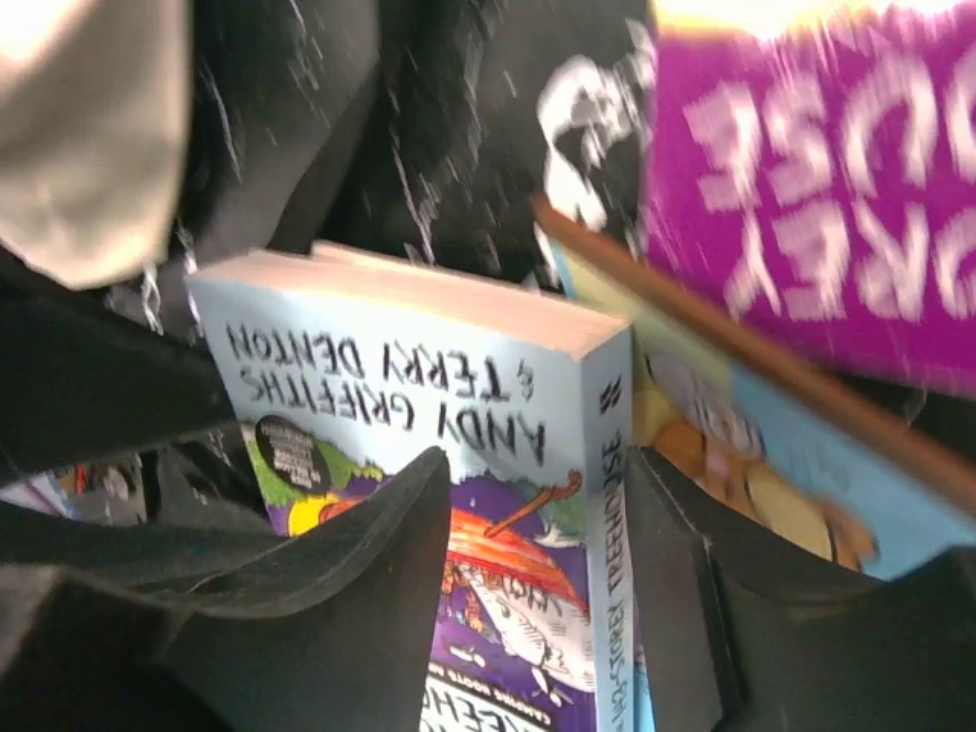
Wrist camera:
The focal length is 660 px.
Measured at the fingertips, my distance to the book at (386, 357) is 39 mm.
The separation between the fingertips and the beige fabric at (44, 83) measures 172 mm.
